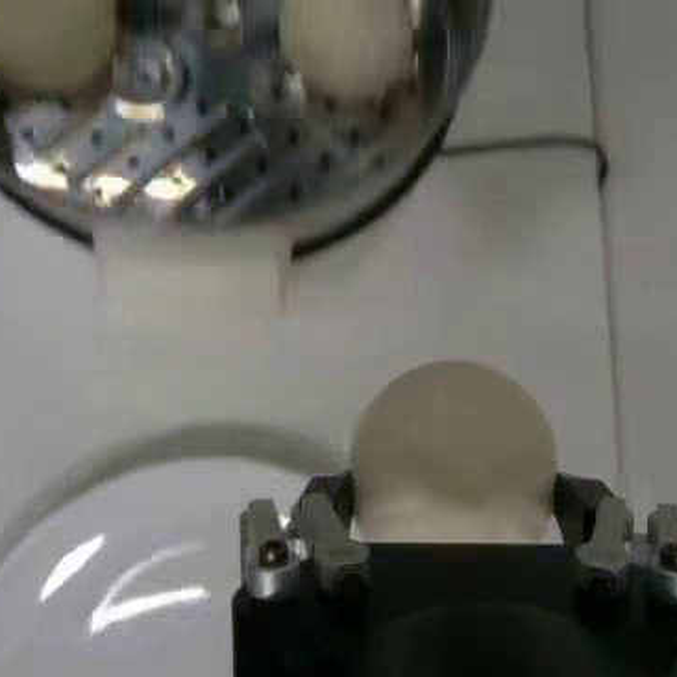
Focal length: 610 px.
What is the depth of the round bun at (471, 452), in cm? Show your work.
True span ≈ 7.2 cm
Opposite edges: (354, 452), (555, 452)
Apparent span = 555 - 354 = 201 px
Depth = focal length * true span / apparent span = 610 * 7.2 / 201 = 21.9 cm
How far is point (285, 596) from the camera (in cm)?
14.2
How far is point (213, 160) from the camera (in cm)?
34.1
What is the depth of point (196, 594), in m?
0.43
